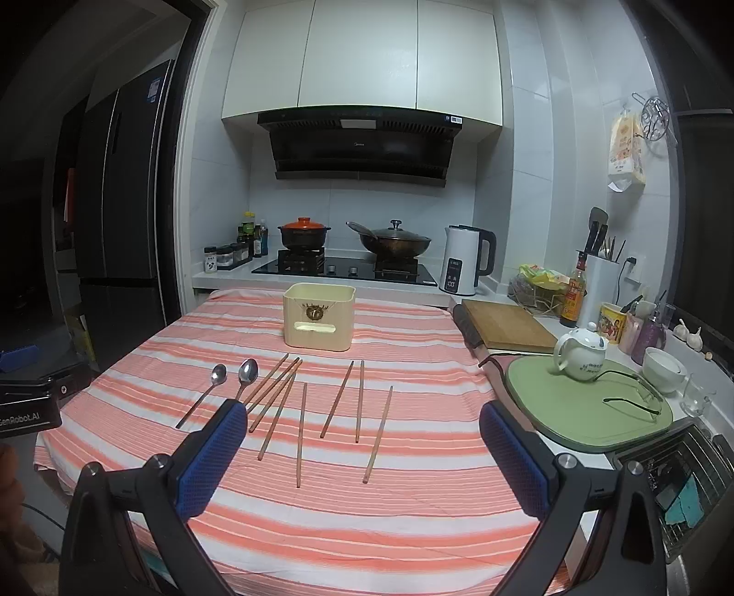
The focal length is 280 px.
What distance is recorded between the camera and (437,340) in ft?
2.321

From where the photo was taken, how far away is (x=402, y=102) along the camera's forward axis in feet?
2.909

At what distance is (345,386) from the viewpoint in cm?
52.5

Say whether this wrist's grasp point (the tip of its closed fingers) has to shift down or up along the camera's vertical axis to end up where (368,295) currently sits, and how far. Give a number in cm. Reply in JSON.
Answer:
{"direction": "up", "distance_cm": 11.0}

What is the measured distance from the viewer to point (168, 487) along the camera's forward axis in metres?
0.055

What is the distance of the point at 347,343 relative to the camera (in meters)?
0.652

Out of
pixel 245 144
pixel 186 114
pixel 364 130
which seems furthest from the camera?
pixel 245 144

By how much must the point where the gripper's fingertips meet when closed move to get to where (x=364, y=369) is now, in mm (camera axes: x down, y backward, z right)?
(73, -453, 5)

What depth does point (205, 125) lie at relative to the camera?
0.840 m

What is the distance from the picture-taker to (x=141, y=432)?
0.323m

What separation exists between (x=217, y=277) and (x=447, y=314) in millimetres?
875

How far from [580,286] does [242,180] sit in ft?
5.215

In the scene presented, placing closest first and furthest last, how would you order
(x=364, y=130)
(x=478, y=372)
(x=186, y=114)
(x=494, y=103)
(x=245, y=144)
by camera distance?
(x=478, y=372), (x=186, y=114), (x=494, y=103), (x=364, y=130), (x=245, y=144)

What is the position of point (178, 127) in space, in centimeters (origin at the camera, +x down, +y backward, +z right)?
(-72.6, -72.1, -70.1)

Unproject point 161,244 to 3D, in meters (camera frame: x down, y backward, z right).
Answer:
(-0.289, -0.887, -0.797)

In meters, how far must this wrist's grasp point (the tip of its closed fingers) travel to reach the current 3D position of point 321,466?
0.274

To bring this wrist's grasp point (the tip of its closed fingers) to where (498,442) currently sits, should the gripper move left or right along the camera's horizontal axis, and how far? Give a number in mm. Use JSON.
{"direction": "right", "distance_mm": 51}

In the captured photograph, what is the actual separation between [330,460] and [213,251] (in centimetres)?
101.0

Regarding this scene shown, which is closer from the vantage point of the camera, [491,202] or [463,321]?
[463,321]

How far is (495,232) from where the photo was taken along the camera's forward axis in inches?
41.77

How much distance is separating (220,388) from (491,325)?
62.3 centimetres

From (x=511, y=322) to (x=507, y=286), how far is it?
40.4 cm

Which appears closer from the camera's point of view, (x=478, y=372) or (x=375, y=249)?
(x=478, y=372)

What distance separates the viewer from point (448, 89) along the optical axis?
2.769ft

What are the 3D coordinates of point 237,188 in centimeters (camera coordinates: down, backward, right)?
(-66.8, -125.3, -64.6)

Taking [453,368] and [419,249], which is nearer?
[453,368]

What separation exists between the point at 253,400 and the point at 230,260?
88.5 cm
